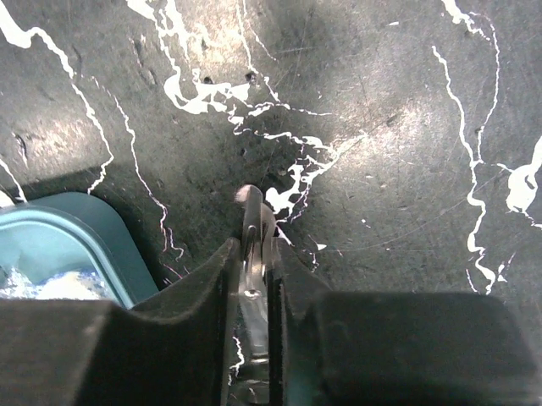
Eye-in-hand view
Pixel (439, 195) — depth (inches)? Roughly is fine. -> Roughly 5 inches.
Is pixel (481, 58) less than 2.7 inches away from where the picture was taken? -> No.
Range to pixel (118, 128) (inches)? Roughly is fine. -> Roughly 5 inches.
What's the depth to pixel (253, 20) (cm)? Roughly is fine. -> Roughly 11 centimeters.
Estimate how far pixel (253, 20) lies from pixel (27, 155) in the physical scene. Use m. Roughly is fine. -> Roughly 0.11 meters.
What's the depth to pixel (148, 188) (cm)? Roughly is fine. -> Roughly 14 centimeters.
